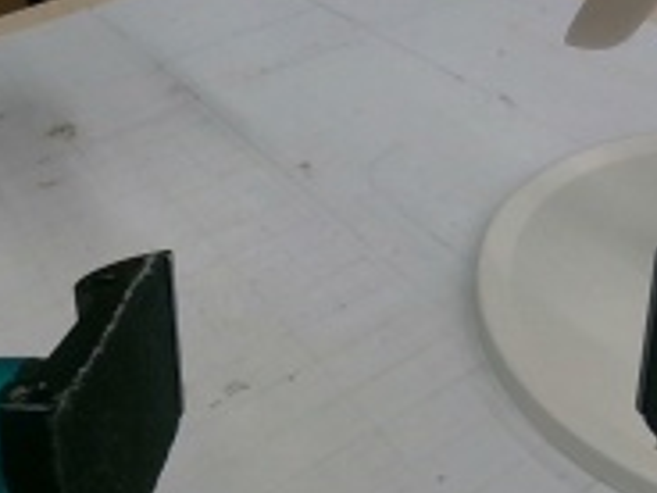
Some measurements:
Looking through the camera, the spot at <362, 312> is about thirty-one centimetres away.
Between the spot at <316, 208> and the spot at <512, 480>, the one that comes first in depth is the spot at <512, 480>.
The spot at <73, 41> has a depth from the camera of fifty-six centimetres.
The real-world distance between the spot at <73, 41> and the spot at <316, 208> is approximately twenty-nine centimetres.
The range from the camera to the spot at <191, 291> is thirty-three centimetres.
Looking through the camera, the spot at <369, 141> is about forty-one centimetres away.
